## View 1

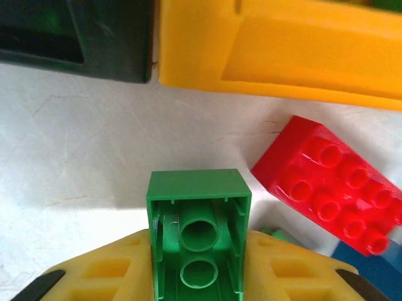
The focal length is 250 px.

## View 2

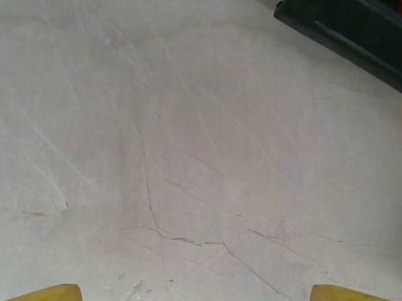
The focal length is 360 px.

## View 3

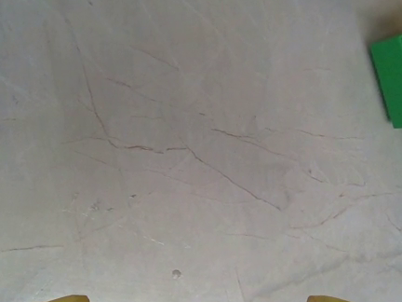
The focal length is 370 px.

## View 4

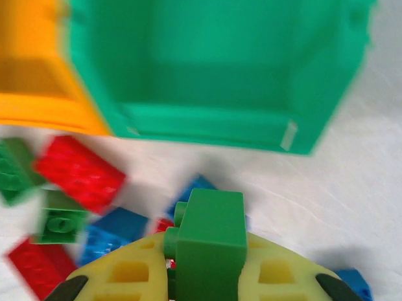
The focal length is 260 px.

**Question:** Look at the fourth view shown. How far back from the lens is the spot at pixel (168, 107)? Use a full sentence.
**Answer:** In camera coordinates, the spot at pixel (168, 107) has a depth of 139 millimeters.

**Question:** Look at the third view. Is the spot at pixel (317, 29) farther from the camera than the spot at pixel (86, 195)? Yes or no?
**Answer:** yes

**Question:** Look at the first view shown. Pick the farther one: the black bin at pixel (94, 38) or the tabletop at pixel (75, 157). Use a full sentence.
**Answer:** Of the black bin at pixel (94, 38) and the tabletop at pixel (75, 157), the one sitting further away is the tabletop.

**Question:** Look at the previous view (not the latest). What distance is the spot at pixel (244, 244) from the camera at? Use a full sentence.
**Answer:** Looking through the camera, the spot at pixel (244, 244) is about 184 millimeters away.

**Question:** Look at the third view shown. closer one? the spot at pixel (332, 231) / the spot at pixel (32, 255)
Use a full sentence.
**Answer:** Comparing the spot at pixel (332, 231) and the spot at pixel (32, 255), the smaller distance from the camera belongs to the spot at pixel (32, 255).

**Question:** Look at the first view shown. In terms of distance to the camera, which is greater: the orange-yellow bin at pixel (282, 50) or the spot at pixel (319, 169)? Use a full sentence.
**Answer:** Of the orange-yellow bin at pixel (282, 50) and the spot at pixel (319, 169), the one farther from the camera is the spot at pixel (319, 169).

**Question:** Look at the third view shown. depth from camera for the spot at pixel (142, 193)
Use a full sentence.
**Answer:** The spot at pixel (142, 193) is at a depth of 166 millimeters.

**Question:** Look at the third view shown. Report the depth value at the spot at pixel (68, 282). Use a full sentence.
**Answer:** The spot at pixel (68, 282) sits 157 millimeters from the camera.

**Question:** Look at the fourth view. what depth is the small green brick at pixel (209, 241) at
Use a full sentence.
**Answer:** The range from the camera to the small green brick at pixel (209, 241) is 67 millimeters.

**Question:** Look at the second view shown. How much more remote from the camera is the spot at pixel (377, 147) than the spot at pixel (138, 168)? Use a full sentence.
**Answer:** Taking the spot at pixel (138, 168) as the reference, the spot at pixel (377, 147) is farther away by 42 millimeters.

